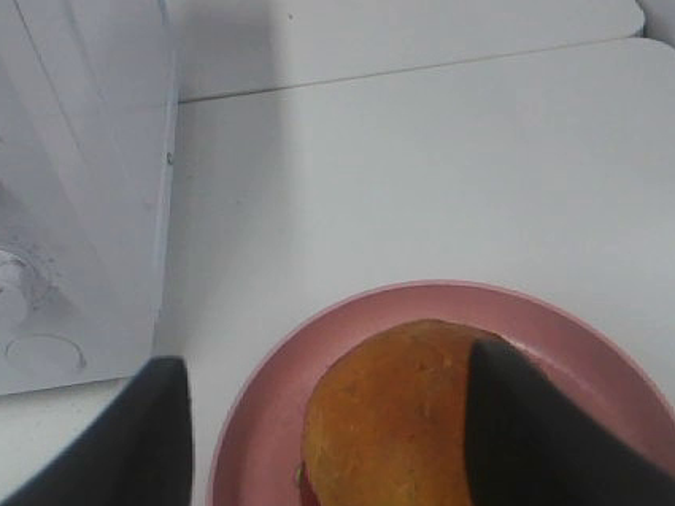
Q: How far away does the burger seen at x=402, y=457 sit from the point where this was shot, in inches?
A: I'd say 10.8 inches.
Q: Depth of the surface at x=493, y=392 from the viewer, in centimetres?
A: The depth is 10.5 centimetres.
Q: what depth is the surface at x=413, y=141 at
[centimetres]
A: Maybe 53.2 centimetres.
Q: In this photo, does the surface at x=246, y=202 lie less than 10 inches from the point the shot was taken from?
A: no
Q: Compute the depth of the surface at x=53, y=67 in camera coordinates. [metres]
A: Roughly 0.297 metres from the viewpoint.
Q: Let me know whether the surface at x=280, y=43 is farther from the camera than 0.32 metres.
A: yes
